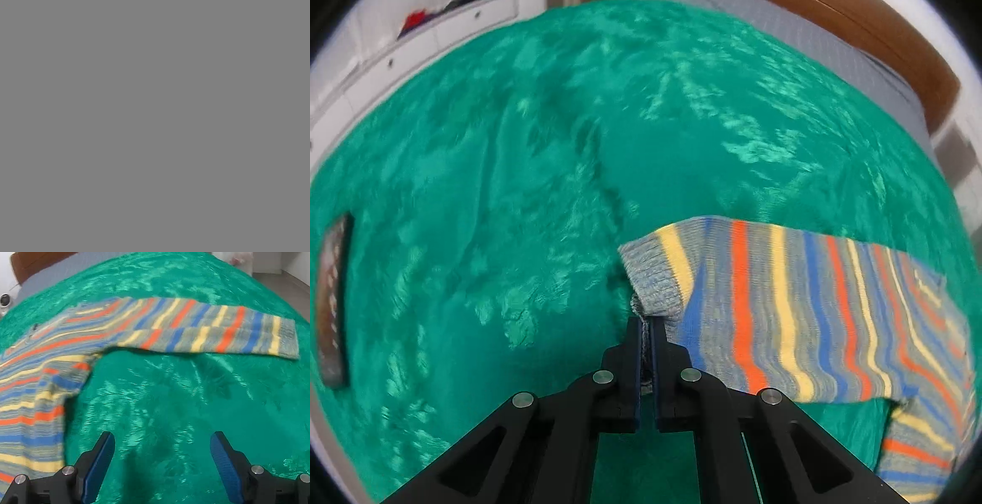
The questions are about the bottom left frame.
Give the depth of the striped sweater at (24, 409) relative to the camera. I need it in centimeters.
Around 19.8 centimeters
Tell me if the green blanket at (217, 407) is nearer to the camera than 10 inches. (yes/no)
Yes
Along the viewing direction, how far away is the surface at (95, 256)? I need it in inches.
Around 43.2 inches
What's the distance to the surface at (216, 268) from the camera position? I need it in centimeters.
Around 36.0 centimeters
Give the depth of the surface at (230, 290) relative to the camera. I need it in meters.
Around 0.268 meters
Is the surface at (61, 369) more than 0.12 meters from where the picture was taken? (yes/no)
Yes
